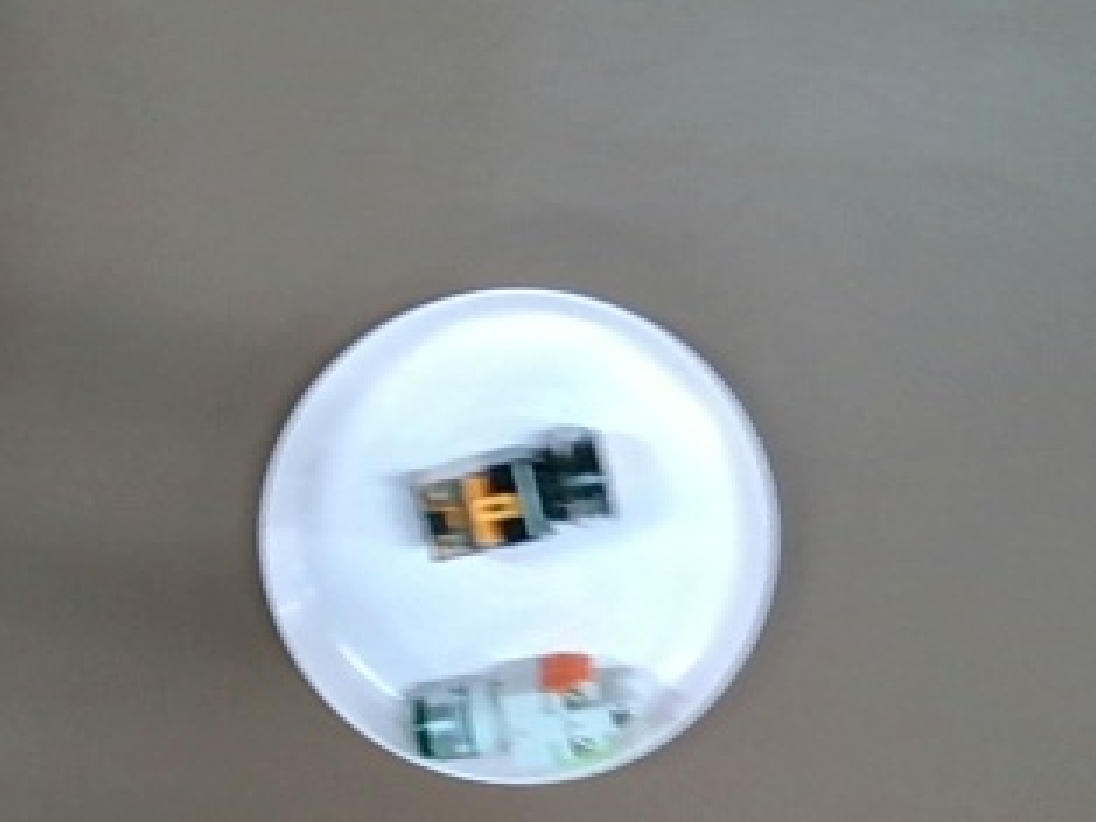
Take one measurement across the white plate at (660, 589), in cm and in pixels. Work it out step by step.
True size ~ 18.7 cm
Edges: (260, 535), (779, 535)
Apparent size = 779 - 260 = 519 px
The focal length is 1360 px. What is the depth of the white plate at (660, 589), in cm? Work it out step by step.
Depth = focal length * true size / apparent size = 1360 * 18.7 / 519 = 49.0 cm
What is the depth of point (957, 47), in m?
0.46
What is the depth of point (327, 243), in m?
0.48
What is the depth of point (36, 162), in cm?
47.8
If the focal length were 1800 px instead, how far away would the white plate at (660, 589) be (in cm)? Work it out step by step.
Depth = focal length * true size / apparent size = 1800 * 18.7 / 519 = 64.9 cm
